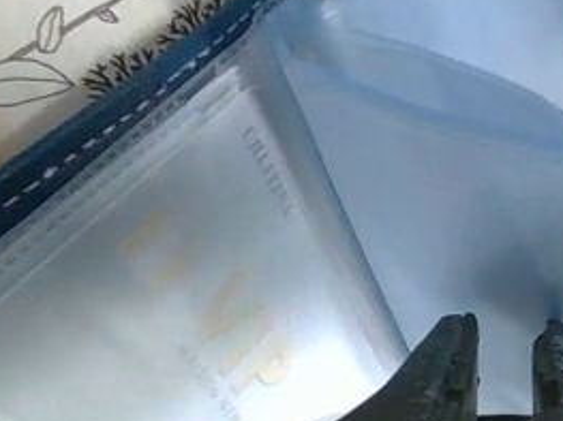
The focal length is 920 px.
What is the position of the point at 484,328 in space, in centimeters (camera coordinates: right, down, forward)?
(3.7, 2.1, 16.4)

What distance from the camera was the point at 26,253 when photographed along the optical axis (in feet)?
0.425

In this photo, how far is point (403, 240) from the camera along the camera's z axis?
16.0cm

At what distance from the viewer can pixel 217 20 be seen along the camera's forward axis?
0.460ft

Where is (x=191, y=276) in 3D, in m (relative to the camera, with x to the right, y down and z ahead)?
(-0.012, 0.010, 0.142)

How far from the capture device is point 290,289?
0.508 ft

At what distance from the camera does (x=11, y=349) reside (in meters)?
0.132

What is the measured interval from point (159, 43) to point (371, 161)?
0.123 ft

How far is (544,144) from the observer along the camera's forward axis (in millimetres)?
147

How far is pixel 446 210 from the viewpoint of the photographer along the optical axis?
6.06 inches

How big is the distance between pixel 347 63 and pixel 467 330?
0.152 feet

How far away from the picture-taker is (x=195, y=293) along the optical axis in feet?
0.473

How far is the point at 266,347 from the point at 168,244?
28 millimetres

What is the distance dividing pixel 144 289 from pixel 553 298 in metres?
0.067

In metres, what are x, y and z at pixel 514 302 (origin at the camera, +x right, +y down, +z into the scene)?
(0.041, 0.016, 0.158)

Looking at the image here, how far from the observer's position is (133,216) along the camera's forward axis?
0.439 ft
